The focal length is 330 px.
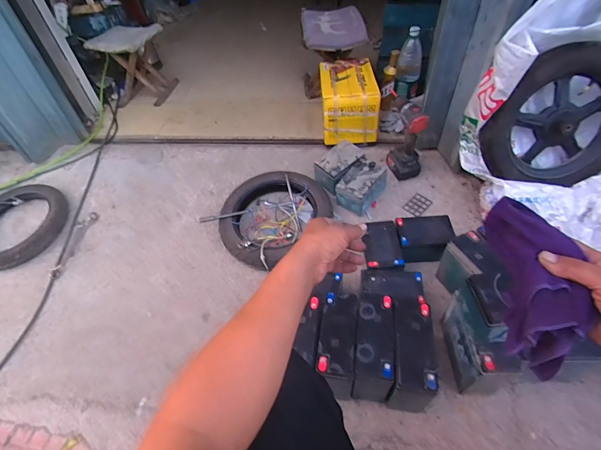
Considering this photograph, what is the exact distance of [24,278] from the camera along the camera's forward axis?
104.5 cm

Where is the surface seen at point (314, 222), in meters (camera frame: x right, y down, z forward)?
(0.021, -0.003, 0.488)

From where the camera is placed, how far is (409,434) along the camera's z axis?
721 millimetres

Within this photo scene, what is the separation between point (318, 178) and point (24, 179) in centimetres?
122.5

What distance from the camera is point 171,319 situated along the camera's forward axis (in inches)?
35.81

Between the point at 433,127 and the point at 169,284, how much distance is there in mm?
1014

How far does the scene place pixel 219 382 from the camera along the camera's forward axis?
30.0 cm

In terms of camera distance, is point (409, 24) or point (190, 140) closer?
point (409, 24)

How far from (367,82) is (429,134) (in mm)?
287

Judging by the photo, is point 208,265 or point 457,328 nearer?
point 457,328

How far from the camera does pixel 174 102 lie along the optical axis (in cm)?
160.2

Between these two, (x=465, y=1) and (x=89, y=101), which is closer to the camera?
(x=465, y=1)

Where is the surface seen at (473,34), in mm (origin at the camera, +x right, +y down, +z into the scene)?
(470, -519, 888)

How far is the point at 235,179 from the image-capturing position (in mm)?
1199

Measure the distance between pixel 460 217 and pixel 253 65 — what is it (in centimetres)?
141.5

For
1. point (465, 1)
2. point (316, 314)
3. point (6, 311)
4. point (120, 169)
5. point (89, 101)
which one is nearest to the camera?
point (316, 314)

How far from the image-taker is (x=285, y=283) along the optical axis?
0.40 meters

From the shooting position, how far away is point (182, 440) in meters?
0.25

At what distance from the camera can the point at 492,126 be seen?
846 mm

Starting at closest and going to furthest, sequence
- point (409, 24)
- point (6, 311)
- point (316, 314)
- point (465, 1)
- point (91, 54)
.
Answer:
1. point (316, 314)
2. point (465, 1)
3. point (6, 311)
4. point (409, 24)
5. point (91, 54)

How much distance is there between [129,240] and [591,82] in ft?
4.61

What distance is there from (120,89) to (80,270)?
1058 mm

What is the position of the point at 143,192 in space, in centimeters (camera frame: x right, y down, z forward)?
(-58.2, -12.0, 120.9)
